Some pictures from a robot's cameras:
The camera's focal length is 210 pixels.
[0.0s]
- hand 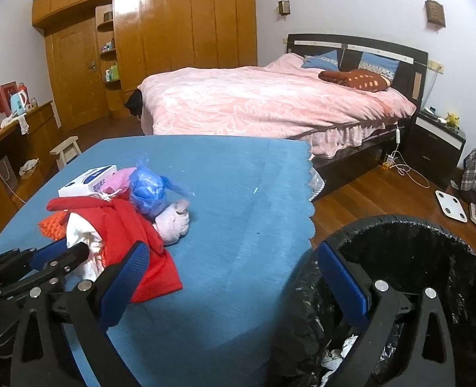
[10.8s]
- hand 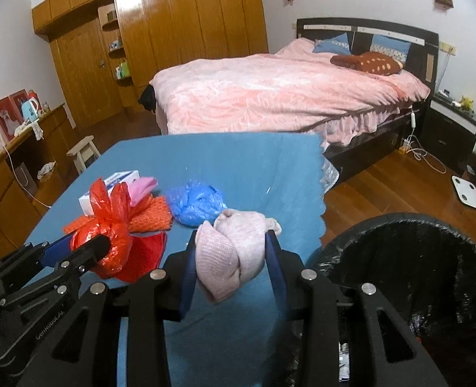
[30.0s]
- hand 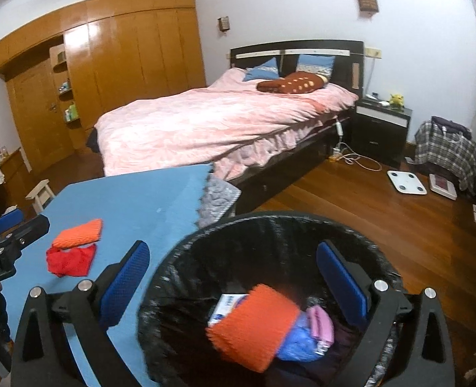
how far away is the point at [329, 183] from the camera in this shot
50.2 inches

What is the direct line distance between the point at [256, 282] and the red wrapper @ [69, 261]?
14.8 inches

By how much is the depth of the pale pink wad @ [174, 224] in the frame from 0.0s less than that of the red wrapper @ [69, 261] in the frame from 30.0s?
2.7 inches

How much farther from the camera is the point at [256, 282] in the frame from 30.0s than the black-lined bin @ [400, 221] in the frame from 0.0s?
5.9 inches

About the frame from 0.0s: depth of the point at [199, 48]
98.6 inches

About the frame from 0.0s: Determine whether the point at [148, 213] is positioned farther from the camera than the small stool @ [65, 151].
no

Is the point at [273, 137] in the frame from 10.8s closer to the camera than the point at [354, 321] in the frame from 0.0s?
no

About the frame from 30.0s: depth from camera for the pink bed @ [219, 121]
35.4 inches

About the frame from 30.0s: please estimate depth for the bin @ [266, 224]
13.7 inches

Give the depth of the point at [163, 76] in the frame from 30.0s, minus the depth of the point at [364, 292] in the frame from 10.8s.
107.9 inches

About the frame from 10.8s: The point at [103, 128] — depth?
97.6 inches

